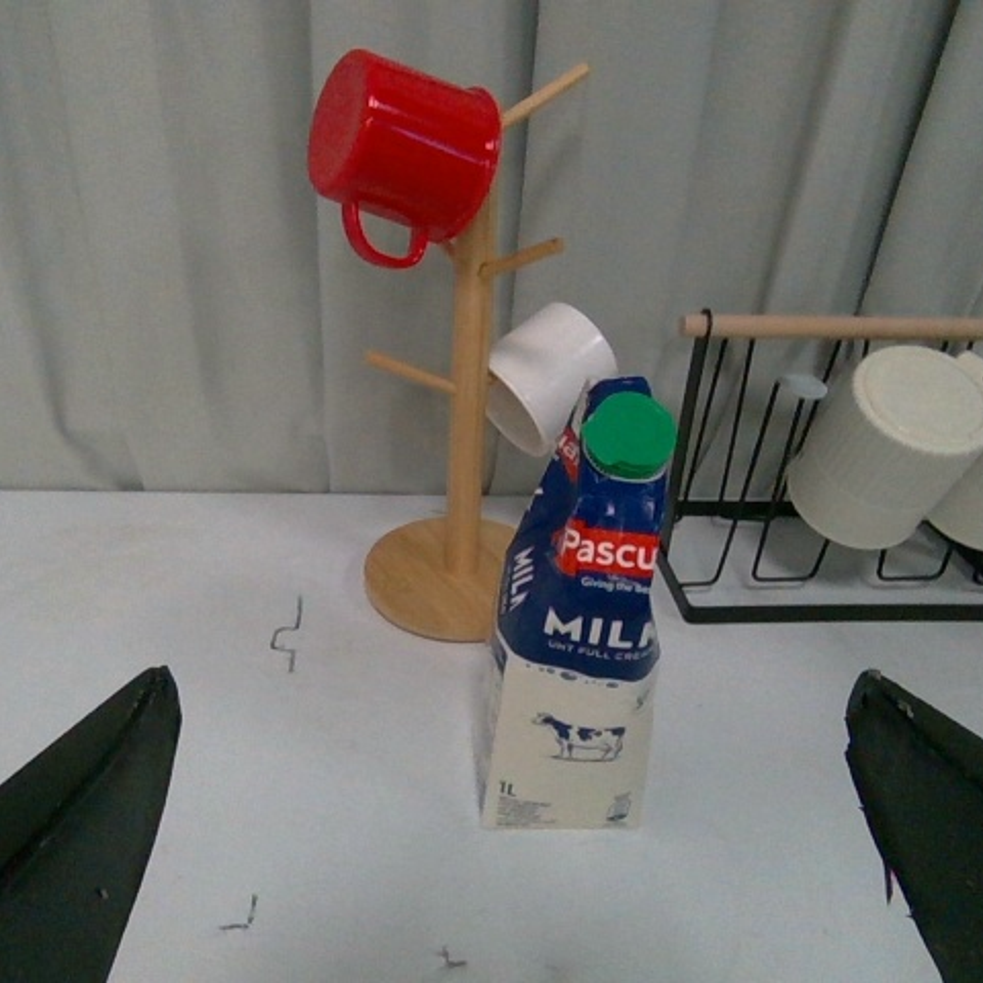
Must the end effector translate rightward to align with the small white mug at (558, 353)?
yes
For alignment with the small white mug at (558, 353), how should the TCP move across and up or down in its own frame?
right 6.9 centimetres; down 9.0 centimetres
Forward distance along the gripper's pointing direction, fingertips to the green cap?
roughly 18.2 centimetres
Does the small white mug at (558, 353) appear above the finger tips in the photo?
yes
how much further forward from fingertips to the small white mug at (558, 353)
roughly 37.2 centimetres
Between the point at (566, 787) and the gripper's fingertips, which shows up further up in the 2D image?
the gripper's fingertips
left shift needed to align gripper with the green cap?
no
